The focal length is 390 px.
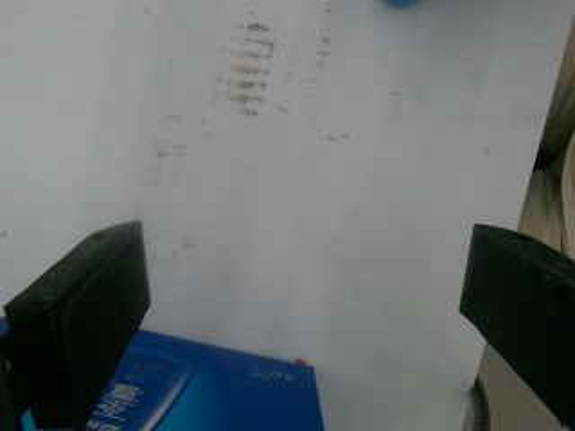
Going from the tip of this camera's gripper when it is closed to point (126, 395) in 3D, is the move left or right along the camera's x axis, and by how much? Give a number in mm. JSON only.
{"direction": "left", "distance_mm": 101}

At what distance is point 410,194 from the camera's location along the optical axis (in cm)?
31.9

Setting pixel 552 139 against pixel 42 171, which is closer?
pixel 42 171

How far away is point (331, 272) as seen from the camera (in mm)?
320

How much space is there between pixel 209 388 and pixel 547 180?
0.461m

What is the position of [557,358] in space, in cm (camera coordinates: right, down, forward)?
(4.6, 2.5, 6.9)

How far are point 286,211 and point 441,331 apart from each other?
6.47 inches

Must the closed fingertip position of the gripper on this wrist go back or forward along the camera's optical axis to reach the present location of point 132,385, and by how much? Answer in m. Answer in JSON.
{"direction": "forward", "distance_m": 0.128}

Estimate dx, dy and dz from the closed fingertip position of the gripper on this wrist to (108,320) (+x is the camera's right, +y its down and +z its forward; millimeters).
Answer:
(-40, 14, -37)

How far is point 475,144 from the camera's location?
31.8 centimetres

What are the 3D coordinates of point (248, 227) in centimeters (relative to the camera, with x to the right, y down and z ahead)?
(-3.2, 0.9, 31.3)

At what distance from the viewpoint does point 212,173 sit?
0.307m

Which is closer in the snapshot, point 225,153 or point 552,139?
point 225,153

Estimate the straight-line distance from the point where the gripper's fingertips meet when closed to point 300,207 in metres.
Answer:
0.201

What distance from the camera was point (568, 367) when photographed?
2.65 inches

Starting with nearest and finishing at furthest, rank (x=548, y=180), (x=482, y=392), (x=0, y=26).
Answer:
1. (x=0, y=26)
2. (x=482, y=392)
3. (x=548, y=180)

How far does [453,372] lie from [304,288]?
14.7cm

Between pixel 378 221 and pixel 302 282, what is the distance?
0.079 m

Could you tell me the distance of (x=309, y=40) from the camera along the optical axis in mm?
302

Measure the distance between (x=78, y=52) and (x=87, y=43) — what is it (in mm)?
10

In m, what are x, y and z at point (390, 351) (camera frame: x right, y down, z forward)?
(0.086, 0.114, 0.331)

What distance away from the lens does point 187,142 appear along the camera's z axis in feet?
0.998

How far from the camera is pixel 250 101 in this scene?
0.304 meters

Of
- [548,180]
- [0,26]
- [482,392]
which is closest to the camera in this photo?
[0,26]

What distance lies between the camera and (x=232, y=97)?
0.303 meters

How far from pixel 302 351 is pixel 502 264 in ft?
0.876
